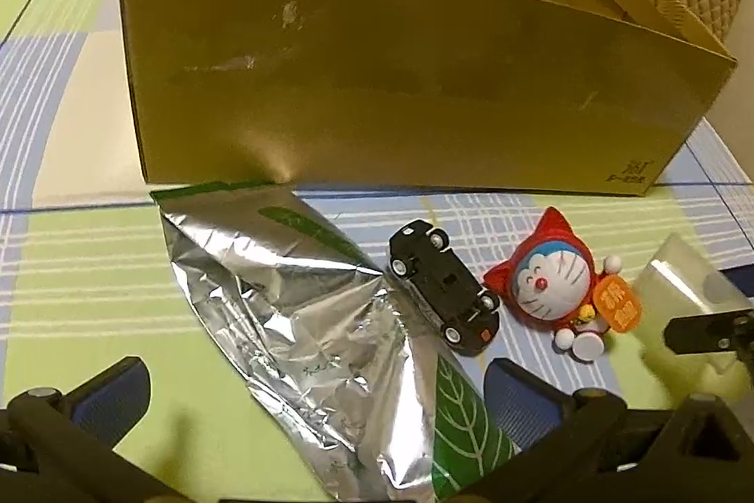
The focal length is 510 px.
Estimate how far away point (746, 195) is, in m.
0.355
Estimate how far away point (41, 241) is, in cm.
22.9
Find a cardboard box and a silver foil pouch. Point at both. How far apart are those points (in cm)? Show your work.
Cardboard box: at (321, 20), depth ≈ 18.9 cm
Silver foil pouch: at (325, 340), depth ≈ 18.6 cm
Gap across the image ≈ 12.3 cm
Depth gap = 18.9 - 18.6 = 0.3 cm
Straight-line distance = sqrt(gap across the image^2 + depth gap^2) = sqrt(12.3^2 + 0.3^2) = 12.3 cm
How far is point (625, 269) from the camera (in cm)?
27.5
